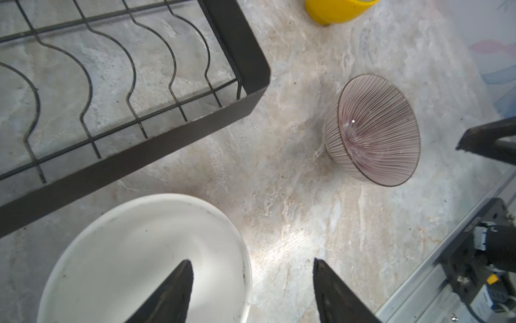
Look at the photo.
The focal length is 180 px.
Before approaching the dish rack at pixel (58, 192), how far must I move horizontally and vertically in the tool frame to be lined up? Left 11.6 centimeters / up 2.6 centimeters
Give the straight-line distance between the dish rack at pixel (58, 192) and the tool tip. 12.1 centimeters
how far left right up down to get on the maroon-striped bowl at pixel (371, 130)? Right 15.1 centimeters / up 2.0 centimeters
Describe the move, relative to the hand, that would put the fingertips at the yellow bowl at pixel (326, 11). Right 9.0 centimeters / up 14.5 centimeters / forward 21.7 centimeters
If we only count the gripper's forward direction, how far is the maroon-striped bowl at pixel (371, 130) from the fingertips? 16.2 centimeters
